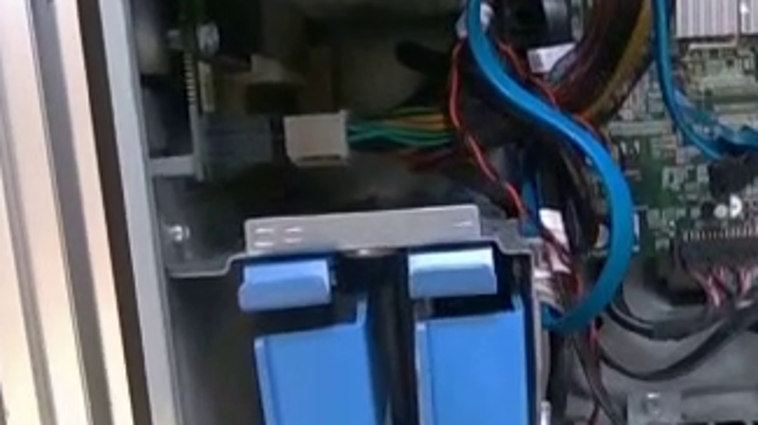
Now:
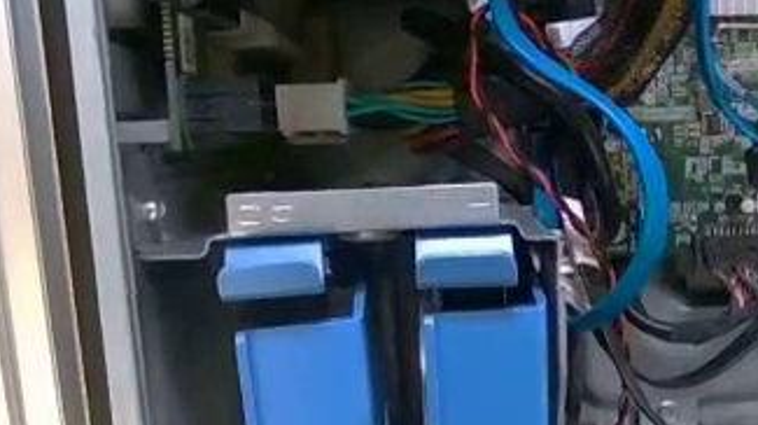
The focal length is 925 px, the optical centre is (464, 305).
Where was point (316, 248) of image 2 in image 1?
[322, 264]
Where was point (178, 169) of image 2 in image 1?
[199, 193]
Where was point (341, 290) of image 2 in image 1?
[346, 299]
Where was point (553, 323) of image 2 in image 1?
[530, 327]
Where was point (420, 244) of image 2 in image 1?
[413, 259]
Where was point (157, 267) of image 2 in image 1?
[186, 283]
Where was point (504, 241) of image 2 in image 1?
[485, 255]
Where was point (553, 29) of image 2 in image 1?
[535, 55]
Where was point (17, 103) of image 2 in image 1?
[44, 130]
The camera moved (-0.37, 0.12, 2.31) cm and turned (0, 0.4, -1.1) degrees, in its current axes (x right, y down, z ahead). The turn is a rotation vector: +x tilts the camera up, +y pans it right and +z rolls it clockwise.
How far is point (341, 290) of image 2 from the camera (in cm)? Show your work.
Match in image 1: (346, 299)
Lens distortion: small
Without the rotation = (346, 299) rotated by (0, -0.4, 1.1) degrees = (340, 297)
Parallax in y = 297 - 290 = 7 px, too small to triangulate
Depth: about 15.7 cm
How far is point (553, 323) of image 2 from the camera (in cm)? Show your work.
Match in image 1: (530, 327)
Lens distortion: small
Without the rotation = (530, 327) rotated by (0, -0.4, 1.1) degrees = (523, 328)
Parallax in x = 523 - 553 = -30 px
Pixels from centre = 523 - 464 = 59 px
Depth = (focal length * move right - pixels from centre * move ahead) / parallax = (925 * (-0.37) - 59 * 2.31) / (-30) = (-342.25 - 136.29) / (-30) = -478.54 / (-30) = 16.0 cm
